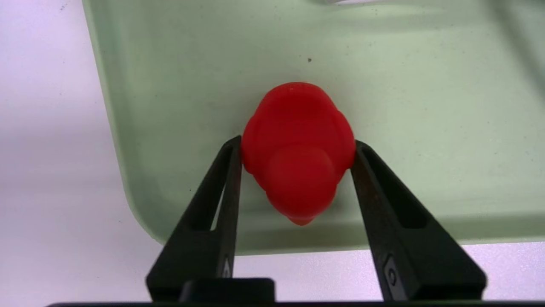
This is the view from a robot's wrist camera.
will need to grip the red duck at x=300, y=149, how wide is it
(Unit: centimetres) ~5cm
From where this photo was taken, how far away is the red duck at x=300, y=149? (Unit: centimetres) ~11cm
